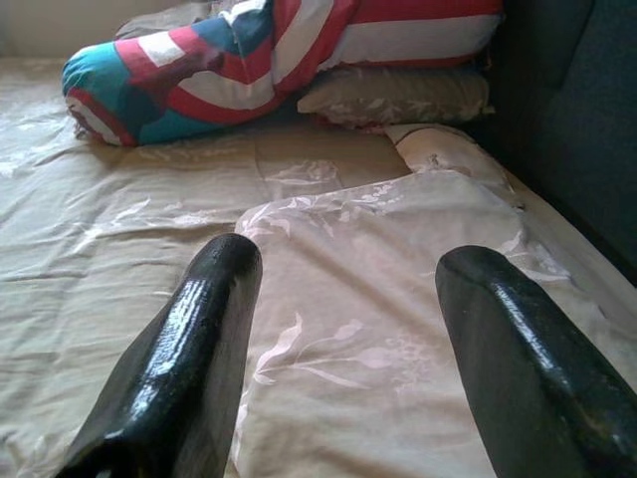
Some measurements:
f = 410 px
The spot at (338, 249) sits 19 inches from the camera.
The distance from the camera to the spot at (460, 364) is 4 inches.
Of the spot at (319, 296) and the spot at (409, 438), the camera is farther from the spot at (319, 296).
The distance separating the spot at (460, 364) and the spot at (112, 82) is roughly 34 inches.
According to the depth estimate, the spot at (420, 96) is 34 inches from the camera.
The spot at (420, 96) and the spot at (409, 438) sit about 29 inches from each other.
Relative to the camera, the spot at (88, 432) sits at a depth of 2 inches.
